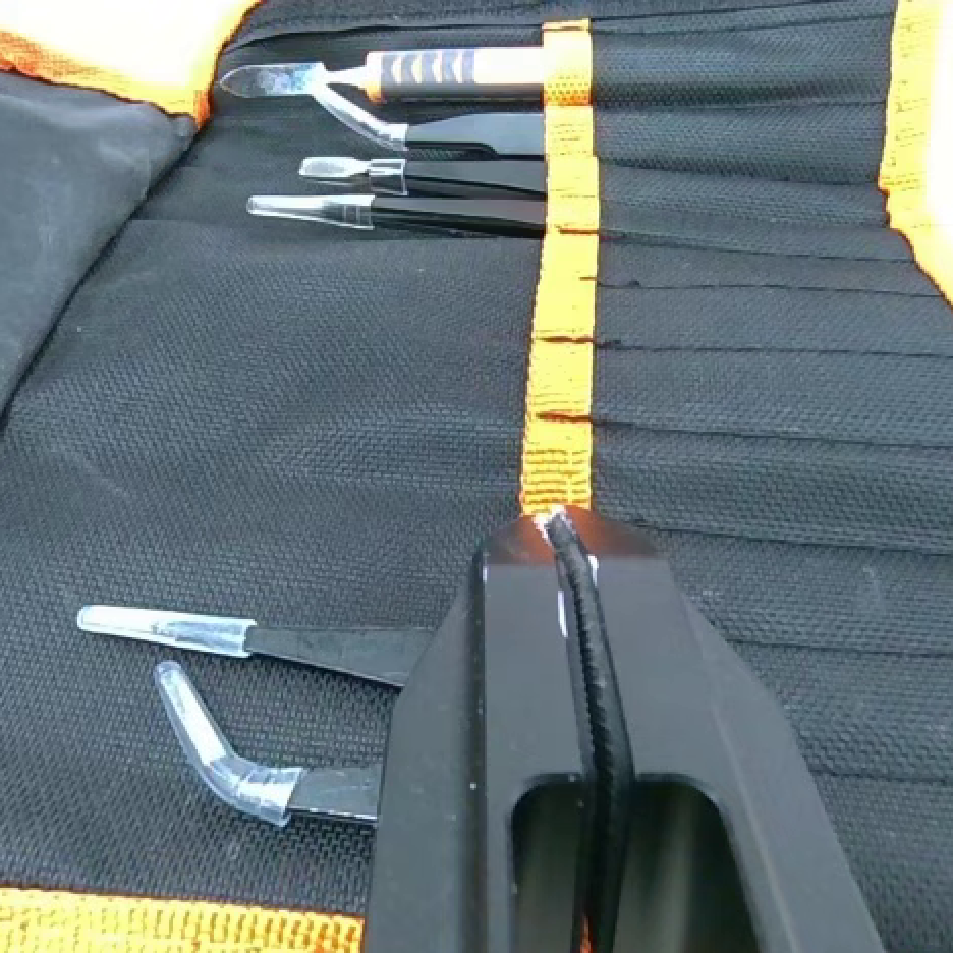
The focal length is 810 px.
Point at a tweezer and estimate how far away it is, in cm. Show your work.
Position in the image: (396, 178)
Opposite edges: (302, 175), (544, 180)
Span in pixels = √((544 − 302)² + (180 − 175)²) = 242 px
Actual span ≈ 5.0 cm
Depth = focal length × actual span ÷ span in pixels = 810 × 5.0 ÷ 242 = 16.7 cm
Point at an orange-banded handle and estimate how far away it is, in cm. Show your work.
Position in the image: (444, 72)
Opposite edges: (367, 75), (544, 72)
Span in pixels = √((544 − 367)² + (75 − 72)²) = 177 px
Actual span ≈ 3.8 cm
Depth = focal length × actual span ÷ span in pixels = 810 × 3.8 ÷ 177 = 17.4 cm
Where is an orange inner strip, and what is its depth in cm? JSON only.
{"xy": [552, 469], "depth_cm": 11.3}
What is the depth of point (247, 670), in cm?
9.9
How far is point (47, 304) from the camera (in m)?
0.14
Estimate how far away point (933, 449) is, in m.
0.11
